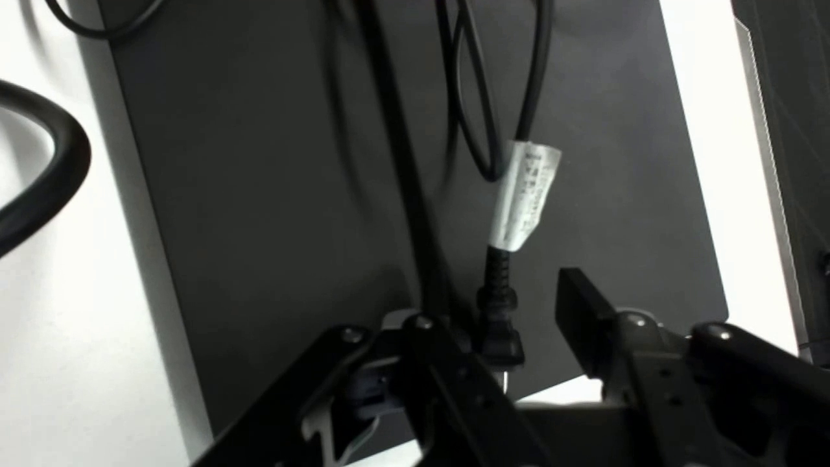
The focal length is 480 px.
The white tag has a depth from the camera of 15 centimeters.
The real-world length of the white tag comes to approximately 3 centimeters.
